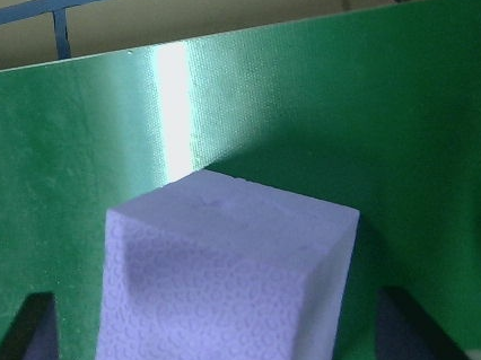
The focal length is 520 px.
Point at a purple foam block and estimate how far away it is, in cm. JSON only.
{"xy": [225, 268], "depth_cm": 14.1}
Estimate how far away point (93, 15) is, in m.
0.309
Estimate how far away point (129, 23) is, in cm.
29.7
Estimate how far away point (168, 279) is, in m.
0.150
